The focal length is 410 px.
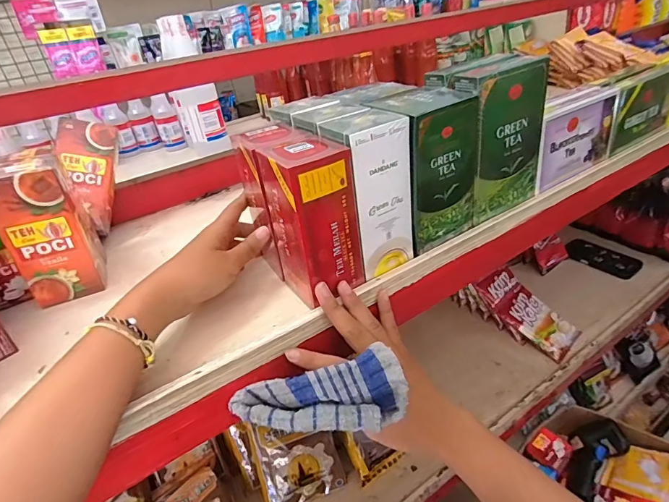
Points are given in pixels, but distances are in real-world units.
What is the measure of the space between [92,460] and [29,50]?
6.329 feet

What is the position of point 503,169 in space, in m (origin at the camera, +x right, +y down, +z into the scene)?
(0.180, -0.087, 0.428)

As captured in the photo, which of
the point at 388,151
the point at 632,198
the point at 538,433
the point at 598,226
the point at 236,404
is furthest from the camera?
the point at 598,226

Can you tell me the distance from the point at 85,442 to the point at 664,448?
0.89 m

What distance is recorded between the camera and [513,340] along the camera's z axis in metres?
0.83

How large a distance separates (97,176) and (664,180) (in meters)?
1.16

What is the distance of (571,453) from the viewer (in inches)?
28.36

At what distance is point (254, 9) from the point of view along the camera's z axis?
1.60 meters

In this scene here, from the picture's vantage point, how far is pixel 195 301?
343 millimetres

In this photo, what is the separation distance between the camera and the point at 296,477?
23.68 inches

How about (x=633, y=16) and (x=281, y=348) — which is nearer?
(x=281, y=348)

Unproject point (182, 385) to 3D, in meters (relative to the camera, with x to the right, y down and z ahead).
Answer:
(-0.112, 0.098, 0.306)

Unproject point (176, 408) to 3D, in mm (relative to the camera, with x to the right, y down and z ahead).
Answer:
(-117, 117, 310)

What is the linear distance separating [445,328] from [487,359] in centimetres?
10.6

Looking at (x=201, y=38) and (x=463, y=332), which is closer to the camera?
(x=463, y=332)

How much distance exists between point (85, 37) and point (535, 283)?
1538 millimetres

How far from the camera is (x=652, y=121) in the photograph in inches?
22.43

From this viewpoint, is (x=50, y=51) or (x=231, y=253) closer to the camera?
(x=231, y=253)

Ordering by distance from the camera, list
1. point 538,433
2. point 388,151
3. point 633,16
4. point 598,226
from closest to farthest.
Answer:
point 388,151, point 538,433, point 598,226, point 633,16

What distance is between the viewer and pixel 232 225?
394mm

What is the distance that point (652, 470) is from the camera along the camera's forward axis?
26.64 inches

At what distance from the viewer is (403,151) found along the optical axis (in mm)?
349

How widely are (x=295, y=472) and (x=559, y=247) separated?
0.80 meters
